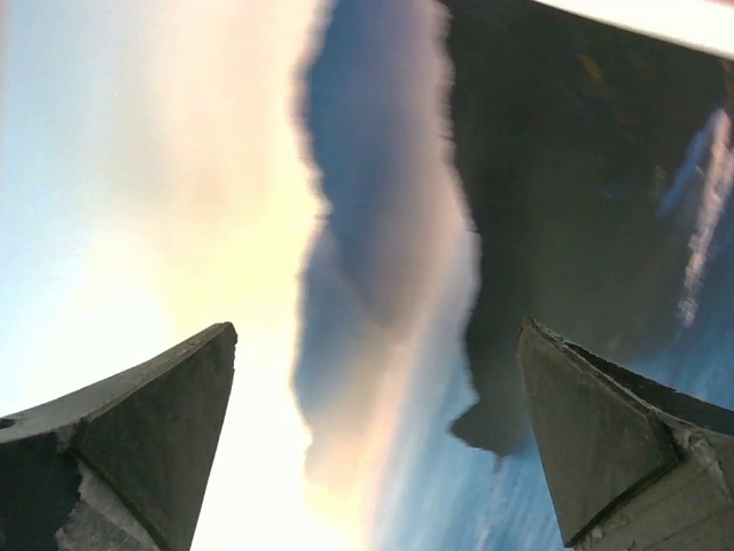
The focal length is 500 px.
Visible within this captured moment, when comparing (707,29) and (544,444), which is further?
(707,29)

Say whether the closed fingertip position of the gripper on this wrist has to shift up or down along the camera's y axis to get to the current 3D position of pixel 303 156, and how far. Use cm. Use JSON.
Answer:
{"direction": "up", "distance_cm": 6.3}

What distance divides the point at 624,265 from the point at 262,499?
0.184m

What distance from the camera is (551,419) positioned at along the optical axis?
0.119 metres

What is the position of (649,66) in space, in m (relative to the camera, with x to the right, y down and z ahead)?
(0.106, -0.078, 0.182)

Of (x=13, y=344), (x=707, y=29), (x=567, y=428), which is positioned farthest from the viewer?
(x=13, y=344)

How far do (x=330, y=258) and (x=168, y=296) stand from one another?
6.9 cm

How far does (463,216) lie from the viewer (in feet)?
0.640

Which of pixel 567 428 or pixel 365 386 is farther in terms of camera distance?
pixel 365 386

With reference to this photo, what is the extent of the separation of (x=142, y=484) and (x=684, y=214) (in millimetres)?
204

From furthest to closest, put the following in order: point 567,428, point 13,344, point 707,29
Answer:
point 13,344, point 707,29, point 567,428

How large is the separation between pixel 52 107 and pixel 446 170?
155 mm

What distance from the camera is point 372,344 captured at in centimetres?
20.6

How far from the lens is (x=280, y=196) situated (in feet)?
0.641

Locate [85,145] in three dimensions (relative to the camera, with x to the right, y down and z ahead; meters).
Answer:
(-0.110, -0.051, 0.196)

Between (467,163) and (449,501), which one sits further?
(449,501)

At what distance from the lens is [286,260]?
0.655 feet

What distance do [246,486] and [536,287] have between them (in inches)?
5.97

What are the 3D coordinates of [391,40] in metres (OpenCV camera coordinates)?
(0.009, -0.087, 0.184)

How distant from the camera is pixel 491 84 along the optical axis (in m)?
0.185

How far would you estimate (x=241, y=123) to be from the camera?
7.51 inches

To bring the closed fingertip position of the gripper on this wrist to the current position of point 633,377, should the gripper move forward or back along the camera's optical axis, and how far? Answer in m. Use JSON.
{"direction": "back", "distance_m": 0.052}

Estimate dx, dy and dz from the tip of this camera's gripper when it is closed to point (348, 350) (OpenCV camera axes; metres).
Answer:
(-0.010, 0.014, 0.057)

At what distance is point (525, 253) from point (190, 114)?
0.141m

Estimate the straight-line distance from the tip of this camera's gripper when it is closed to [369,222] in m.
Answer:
0.061

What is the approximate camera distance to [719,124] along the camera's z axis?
7.28 inches

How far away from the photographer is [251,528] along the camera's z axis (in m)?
0.223
